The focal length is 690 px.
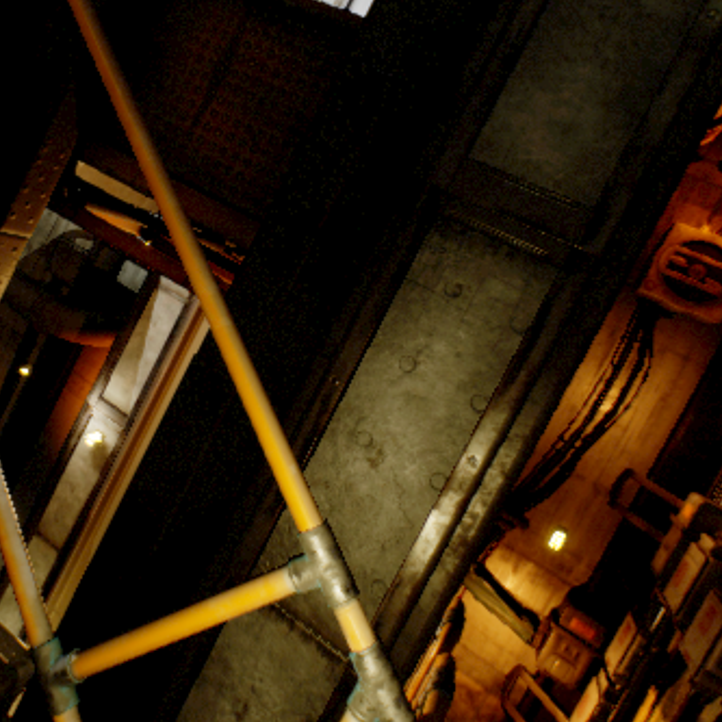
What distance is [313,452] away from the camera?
2.47 metres

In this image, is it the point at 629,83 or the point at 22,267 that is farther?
the point at 22,267

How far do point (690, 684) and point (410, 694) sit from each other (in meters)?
3.40

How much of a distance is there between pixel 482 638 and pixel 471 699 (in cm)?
70

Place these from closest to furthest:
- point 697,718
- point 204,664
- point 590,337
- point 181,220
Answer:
point 181,220 → point 590,337 → point 204,664 → point 697,718

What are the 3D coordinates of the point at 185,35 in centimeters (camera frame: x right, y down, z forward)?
(-89, -167, 325)

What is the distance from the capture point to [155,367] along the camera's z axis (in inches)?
275

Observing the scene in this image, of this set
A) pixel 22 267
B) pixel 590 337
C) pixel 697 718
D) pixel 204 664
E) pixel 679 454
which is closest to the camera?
pixel 590 337

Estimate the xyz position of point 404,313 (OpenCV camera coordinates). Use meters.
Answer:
(0.13, -0.18, 2.40)

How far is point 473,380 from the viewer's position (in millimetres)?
2361

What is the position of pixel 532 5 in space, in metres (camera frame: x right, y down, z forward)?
(0.55, -1.16, 2.22)

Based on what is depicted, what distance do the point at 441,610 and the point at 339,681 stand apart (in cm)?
40

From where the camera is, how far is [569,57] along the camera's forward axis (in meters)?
2.26

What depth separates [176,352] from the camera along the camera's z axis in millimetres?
6780

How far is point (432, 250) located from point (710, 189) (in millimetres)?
7132

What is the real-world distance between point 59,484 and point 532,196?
21.7 feet

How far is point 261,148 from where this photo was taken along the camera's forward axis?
3.18m

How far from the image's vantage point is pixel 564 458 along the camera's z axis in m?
8.77

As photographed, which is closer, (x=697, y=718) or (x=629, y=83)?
(x=629, y=83)

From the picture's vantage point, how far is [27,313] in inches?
374

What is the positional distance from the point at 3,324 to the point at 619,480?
8937 millimetres

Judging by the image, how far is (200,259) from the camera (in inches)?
82.3

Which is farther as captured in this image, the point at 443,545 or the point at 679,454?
the point at 679,454
